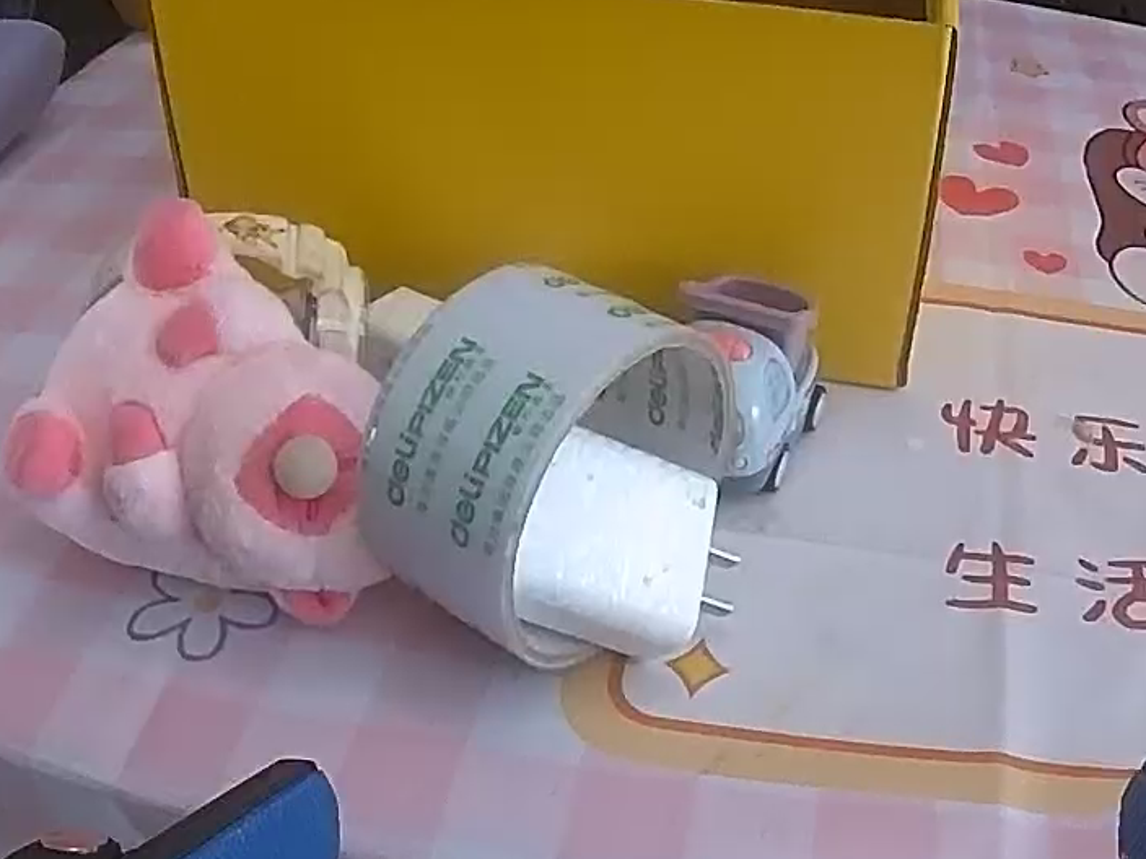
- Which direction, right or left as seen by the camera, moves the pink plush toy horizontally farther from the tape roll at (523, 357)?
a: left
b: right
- a
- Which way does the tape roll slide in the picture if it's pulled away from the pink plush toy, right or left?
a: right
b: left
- a
